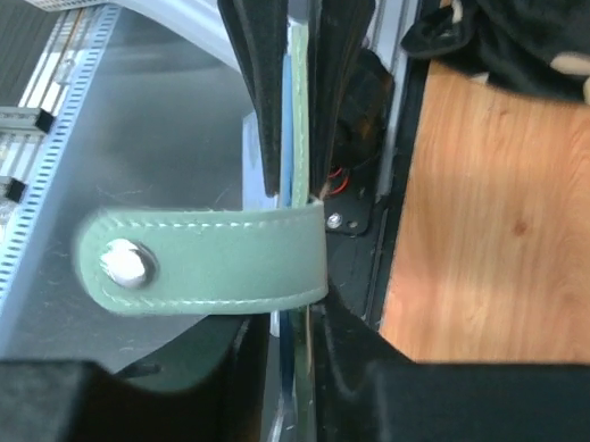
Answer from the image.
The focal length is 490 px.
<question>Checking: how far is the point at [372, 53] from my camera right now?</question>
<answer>43.3 centimetres</answer>
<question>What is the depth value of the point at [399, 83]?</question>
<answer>56.2 centimetres</answer>
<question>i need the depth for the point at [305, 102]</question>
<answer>12.8 centimetres</answer>
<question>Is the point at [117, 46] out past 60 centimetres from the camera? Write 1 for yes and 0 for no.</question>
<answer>1</answer>
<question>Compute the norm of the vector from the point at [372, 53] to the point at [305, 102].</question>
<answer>33.4 centimetres</answer>
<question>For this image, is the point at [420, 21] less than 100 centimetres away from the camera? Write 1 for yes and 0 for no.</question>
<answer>1</answer>
